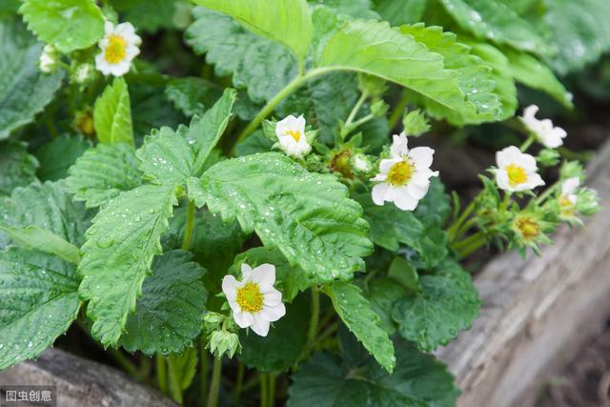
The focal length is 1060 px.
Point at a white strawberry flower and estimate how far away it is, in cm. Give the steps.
Pixel: (403, 174)
Edge pixels: (392, 201), (416, 147)
Size in pixels = sqrt((416 - 392)^2 + (201 - 147)^2) = 59 px
Physical size: about 2.3 cm
Distance from the camera = focal length * physical size / size in pixels = 1060 * 2.3 / 59 = 41.3 cm
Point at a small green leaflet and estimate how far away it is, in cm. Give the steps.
Pixel: (289, 212)
Edge pixels: (207, 170), (367, 254)
Size in pixels = sqrt((367 - 207)^2 + (254 - 170)^2) = 181 px
Physical size: about 6.2 cm
Distance from the camera = focal length * physical size / size in pixels = 1060 * 6.2 / 181 = 36.3 cm
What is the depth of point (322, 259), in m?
0.36
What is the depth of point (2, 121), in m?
0.48
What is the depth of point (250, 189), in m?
0.37
